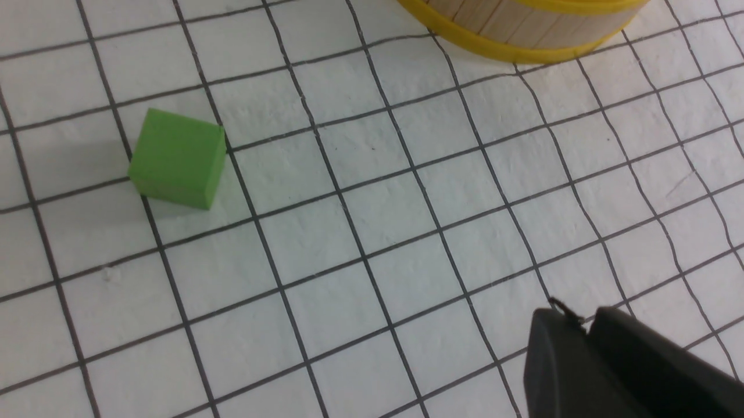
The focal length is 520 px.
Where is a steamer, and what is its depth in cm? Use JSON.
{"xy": [523, 35], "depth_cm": 31.2}
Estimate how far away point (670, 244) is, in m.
0.354
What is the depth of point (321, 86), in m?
0.308
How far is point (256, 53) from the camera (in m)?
0.304
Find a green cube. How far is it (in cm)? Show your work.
Pixel: (177, 158)
Edge pixels: (167, 201), (189, 117)
Size in the image = √((189 - 167)² + (201 - 117)²) = 87 px
Real size ≈ 4.3 cm
Distance = focal length × real size / size in the image = 520 × 4.3 / 87 = 25.7 cm
